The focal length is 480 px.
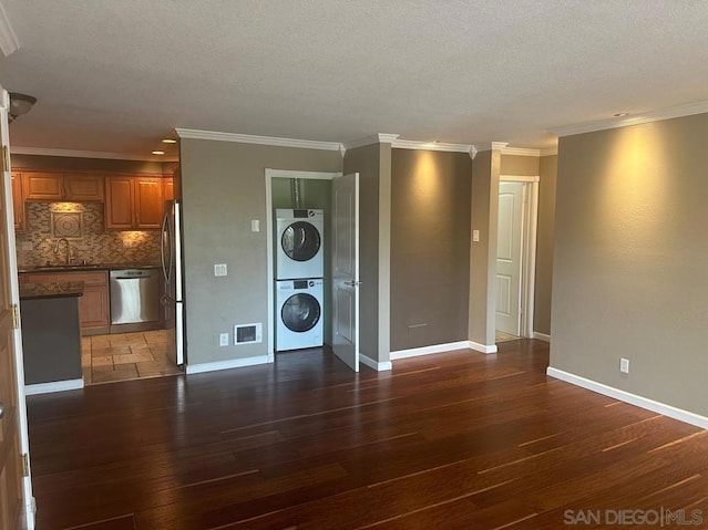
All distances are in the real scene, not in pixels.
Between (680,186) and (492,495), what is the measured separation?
8.87 feet

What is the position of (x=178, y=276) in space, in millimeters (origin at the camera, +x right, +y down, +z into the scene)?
(-1724, 109, 4689)

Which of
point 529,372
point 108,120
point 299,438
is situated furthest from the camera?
point 529,372

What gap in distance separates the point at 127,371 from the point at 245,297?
4.59ft

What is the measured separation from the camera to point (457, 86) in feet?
9.88

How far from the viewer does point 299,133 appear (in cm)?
468

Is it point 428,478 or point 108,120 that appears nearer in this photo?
point 428,478

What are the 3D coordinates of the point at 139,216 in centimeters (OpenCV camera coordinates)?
(-305, -69, 677)

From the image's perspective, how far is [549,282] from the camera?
5.94m

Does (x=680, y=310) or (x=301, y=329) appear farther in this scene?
(x=301, y=329)

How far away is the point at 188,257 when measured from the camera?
4685 millimetres

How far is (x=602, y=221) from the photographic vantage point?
4.17m

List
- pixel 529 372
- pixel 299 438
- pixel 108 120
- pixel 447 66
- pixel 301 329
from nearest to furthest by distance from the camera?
1. pixel 447 66
2. pixel 299 438
3. pixel 108 120
4. pixel 529 372
5. pixel 301 329

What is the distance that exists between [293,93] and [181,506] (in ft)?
8.46

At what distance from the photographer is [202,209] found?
4.72 metres

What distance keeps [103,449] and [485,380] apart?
10.7ft

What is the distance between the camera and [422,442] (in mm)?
3301

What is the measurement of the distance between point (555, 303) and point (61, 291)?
4.63 meters

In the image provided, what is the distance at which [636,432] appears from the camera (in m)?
3.46

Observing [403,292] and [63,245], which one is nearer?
[403,292]

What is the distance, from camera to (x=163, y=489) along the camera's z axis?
8.90 feet

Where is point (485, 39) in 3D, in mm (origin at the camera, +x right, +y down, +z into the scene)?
(613, -1051, 2216)

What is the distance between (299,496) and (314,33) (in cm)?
239
